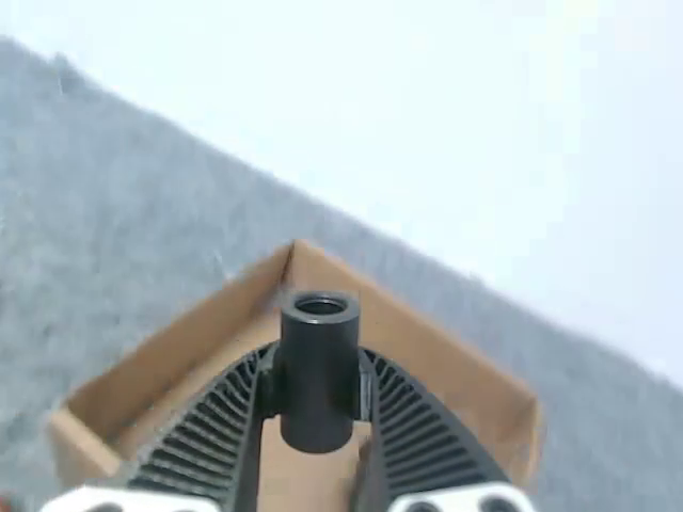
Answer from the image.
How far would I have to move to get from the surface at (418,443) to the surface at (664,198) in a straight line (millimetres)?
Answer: Estimated: 413mm.
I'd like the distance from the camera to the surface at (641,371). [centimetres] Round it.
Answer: Close to 47cm.
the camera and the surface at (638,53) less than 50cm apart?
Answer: yes
